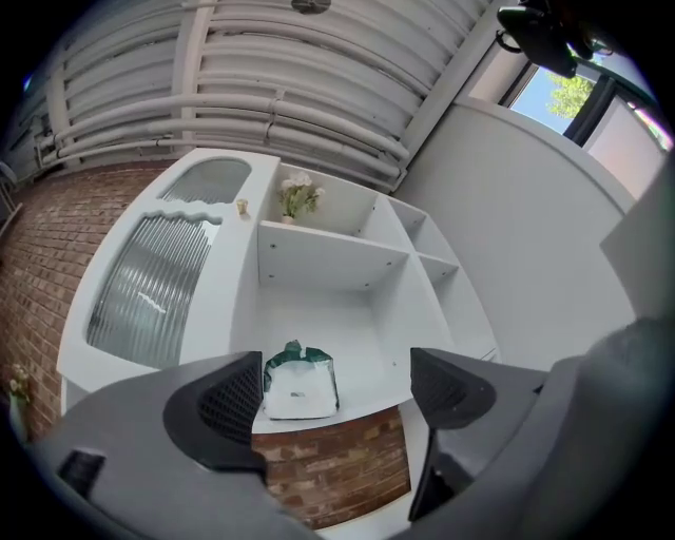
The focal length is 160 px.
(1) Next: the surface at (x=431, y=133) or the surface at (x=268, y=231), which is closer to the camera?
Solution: the surface at (x=268, y=231)
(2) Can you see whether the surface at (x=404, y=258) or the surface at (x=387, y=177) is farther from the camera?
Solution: the surface at (x=387, y=177)
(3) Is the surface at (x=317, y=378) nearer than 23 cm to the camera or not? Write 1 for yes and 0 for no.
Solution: 1
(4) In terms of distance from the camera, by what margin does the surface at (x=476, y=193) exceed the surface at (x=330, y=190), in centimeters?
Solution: 16.3 cm
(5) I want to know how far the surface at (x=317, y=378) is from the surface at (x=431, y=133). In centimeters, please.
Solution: 179.6 cm
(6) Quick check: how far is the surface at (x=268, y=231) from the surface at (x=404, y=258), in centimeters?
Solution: 37.2 cm
